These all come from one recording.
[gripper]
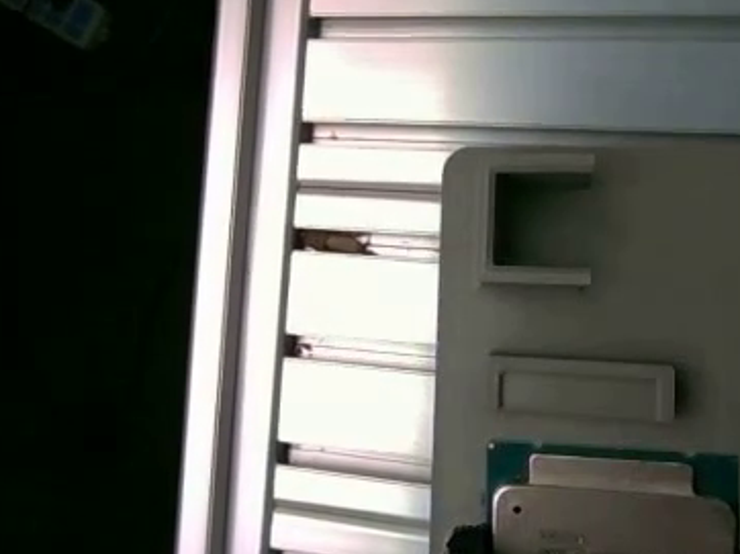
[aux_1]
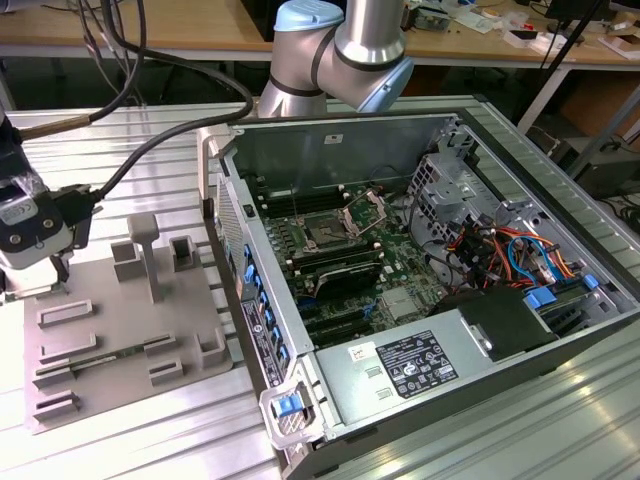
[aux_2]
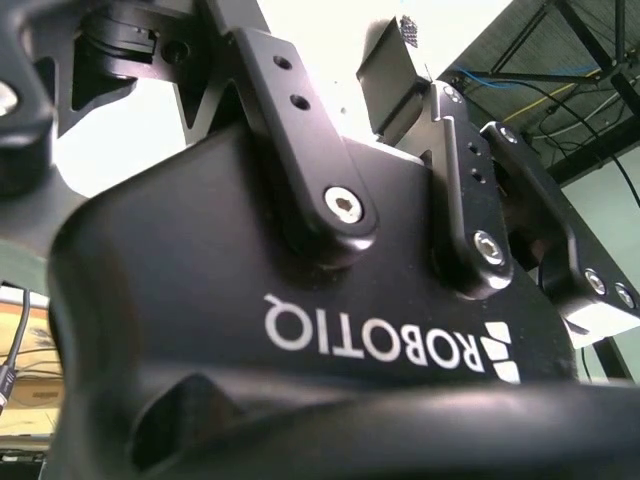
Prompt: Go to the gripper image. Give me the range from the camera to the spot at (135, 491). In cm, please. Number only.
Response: 110.5

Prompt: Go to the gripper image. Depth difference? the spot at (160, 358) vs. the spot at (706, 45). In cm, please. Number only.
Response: 83.5

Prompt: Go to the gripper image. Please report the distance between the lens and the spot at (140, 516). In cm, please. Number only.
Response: 110.3

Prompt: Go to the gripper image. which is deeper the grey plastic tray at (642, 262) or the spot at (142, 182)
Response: spot at (142, 182)

